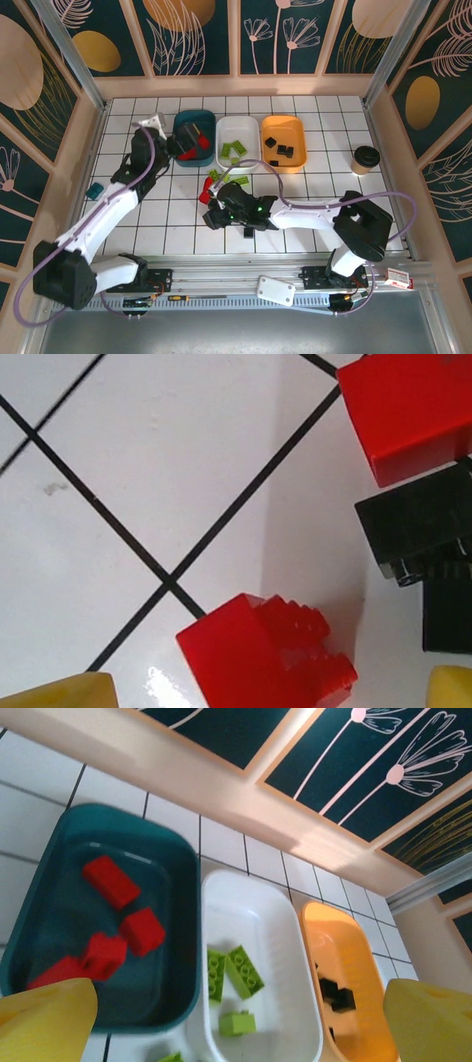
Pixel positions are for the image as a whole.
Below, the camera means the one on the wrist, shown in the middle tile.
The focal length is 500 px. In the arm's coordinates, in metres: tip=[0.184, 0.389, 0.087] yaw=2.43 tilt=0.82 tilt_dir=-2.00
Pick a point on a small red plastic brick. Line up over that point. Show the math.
Small red plastic brick: pixel (265, 678)
Going straight down, the gripper lands at: (285, 694)
Gap right in the picture ≈ -0.004 m
Gap up in the picture ≈ 0.003 m
Picture right, in the arm's axes = (cos(yaw), sin(yaw)) = (cos(2.43), sin(2.43)) = (-0.757, 0.653)
Picture up, in the arm's axes = (-sin(yaw), cos(yaw)) = (-0.653, -0.757)
Move = gap right × picture right + gap up × picture up = -0.004 × (-0.757, 0.653) + 0.003 × (-0.653, -0.757) = (0.001, -0.005) m
Target = tip + move = (0.184, 0.389) + (0.001, -0.005) = (0.185, 0.384) m
Length of the move = √(0.001² + (-0.005)²) = 0.005 m
Lined up before moving (within 0.02 m)? 0.005 < 0.02, so yes
